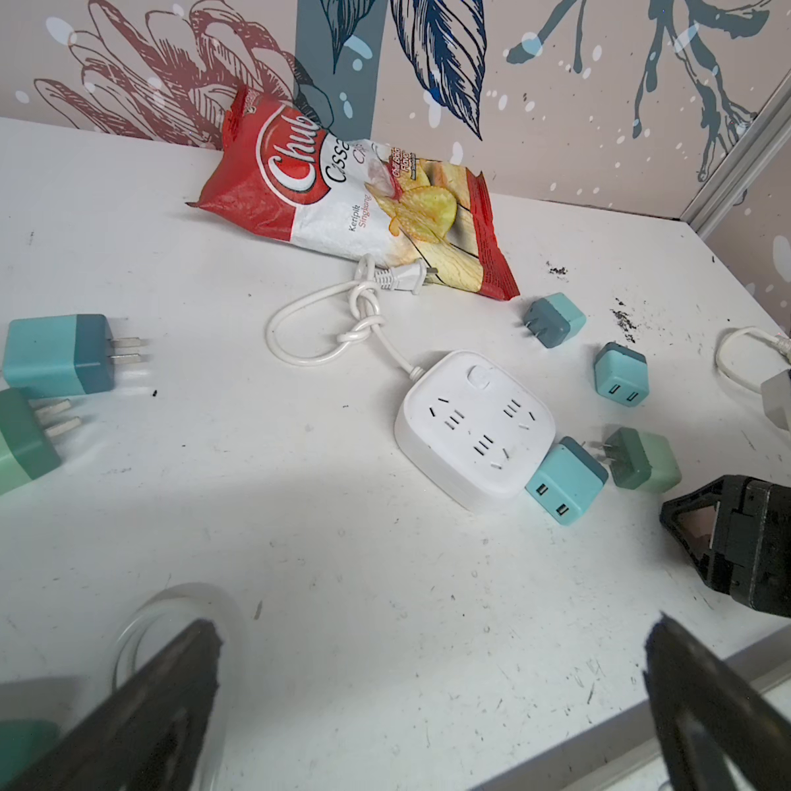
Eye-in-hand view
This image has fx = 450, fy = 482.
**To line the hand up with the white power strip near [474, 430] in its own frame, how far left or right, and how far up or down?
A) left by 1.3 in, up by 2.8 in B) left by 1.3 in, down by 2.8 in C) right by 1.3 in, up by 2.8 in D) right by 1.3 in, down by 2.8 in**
D

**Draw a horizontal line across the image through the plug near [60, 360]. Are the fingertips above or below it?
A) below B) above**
A

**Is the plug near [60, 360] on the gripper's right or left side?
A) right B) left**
B

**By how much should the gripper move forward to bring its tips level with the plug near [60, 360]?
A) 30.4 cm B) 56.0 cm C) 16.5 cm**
C

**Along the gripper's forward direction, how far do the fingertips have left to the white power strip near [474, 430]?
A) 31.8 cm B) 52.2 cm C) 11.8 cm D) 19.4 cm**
D

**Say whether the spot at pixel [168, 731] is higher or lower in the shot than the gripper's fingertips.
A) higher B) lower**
B

